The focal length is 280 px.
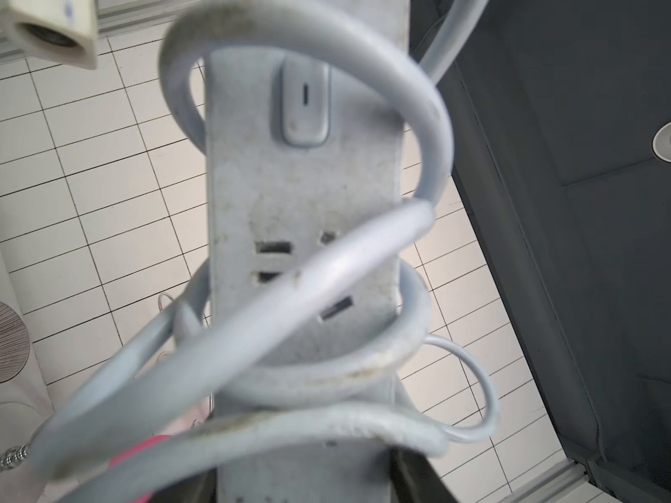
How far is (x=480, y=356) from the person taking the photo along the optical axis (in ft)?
2.181

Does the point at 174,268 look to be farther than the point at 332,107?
Yes

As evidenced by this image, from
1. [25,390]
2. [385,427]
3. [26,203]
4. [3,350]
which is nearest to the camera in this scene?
[385,427]

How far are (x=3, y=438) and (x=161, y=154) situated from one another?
0.483 m

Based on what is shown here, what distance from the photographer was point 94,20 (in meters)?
0.111

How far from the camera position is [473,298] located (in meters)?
0.678

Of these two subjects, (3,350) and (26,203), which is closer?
(3,350)

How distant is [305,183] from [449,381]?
0.685 metres

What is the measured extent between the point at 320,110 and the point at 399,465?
0.281 feet

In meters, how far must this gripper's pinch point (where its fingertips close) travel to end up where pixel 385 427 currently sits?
0.034

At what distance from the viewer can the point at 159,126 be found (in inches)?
21.35

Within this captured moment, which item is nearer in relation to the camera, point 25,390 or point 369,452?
point 369,452

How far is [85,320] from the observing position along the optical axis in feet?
1.569

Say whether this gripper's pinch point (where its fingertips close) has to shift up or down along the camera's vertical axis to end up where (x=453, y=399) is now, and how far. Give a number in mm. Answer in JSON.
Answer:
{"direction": "down", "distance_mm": 245}

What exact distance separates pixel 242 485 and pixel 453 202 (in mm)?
705

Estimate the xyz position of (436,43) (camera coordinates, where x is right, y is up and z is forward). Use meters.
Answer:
(0.028, 0.056, 0.085)

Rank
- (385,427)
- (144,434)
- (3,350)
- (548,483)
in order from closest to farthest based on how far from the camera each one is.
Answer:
(144,434) → (385,427) → (3,350) → (548,483)

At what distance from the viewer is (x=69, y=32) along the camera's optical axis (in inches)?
4.17

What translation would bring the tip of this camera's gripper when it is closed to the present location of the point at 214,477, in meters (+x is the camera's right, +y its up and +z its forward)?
(-0.021, -0.005, -0.023)

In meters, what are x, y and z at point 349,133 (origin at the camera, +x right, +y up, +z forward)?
(0.003, 0.027, 0.070)

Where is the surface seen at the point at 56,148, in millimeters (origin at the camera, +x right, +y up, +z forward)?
(-549, 190, 489)

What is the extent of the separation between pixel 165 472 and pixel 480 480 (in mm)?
774

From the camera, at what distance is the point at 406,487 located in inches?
2.84

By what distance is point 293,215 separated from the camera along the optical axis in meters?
0.069

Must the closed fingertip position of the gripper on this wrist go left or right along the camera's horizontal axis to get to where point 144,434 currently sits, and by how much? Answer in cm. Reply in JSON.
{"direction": "left", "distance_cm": 2.7}

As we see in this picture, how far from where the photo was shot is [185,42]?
57 millimetres
